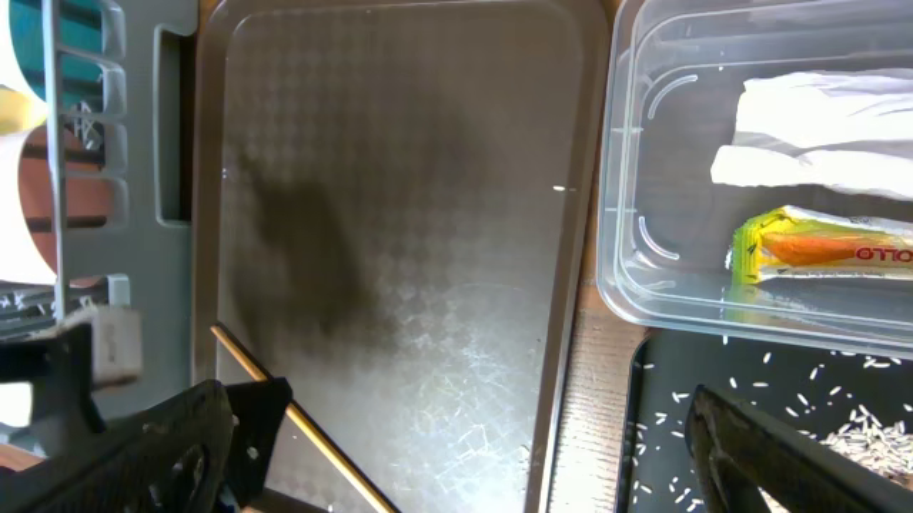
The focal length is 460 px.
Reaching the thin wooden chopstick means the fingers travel 8.2 centimetres to the left, 22.8 centimetres down and 18.0 centimetres forward.
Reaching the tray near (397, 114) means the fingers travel 3.9 centimetres to the left, 2.7 centimetres up and 25.2 centimetres forward.
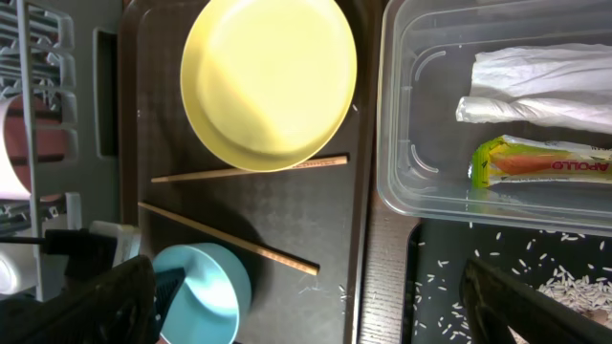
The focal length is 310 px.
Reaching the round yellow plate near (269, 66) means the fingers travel 3.6 centimetres to the left, 3.7 centimetres up and 25.2 centimetres forward.
